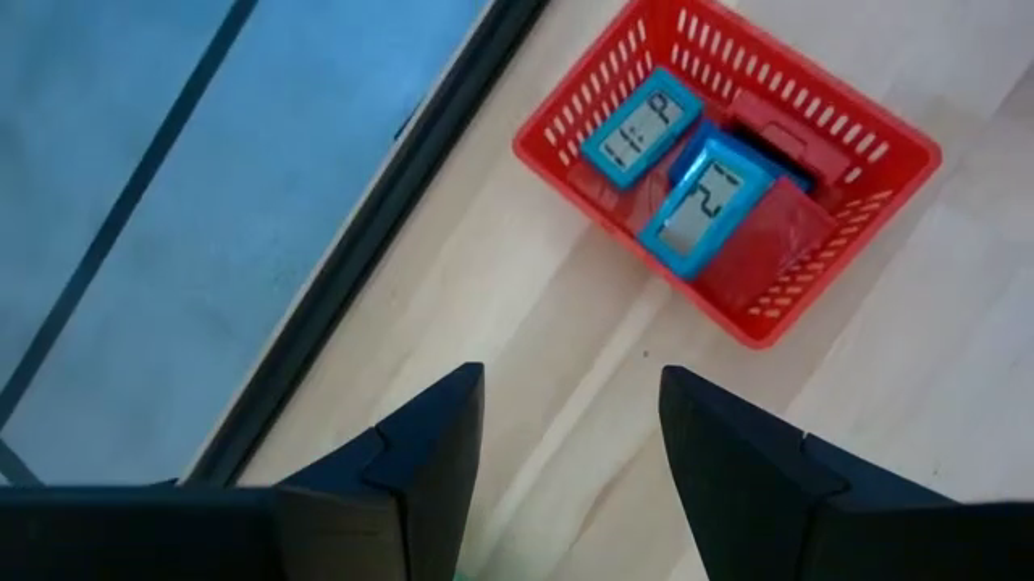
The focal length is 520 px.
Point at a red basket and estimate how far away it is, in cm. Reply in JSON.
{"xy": [840, 242], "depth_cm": 22.6}
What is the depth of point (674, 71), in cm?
29.3
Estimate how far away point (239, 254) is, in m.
1.367
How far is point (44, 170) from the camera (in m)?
1.582
